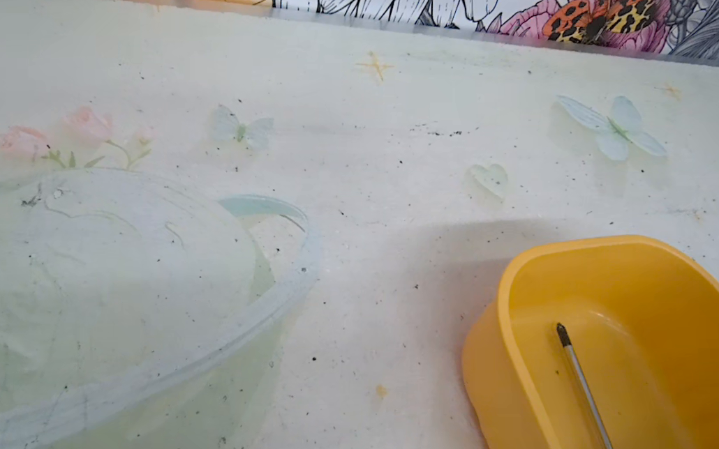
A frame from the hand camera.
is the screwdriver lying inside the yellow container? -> yes, it is
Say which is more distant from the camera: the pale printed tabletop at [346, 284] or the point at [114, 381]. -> the pale printed tabletop at [346, 284]
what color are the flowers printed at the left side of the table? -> pale pink
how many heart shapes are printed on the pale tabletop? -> just one
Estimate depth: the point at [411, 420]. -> 25.3 centimetres
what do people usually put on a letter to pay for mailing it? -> a postage stamp
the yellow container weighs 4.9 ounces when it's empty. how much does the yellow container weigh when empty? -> it weighs 4.9 ounces when empty.
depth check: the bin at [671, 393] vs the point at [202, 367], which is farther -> the bin at [671, 393]
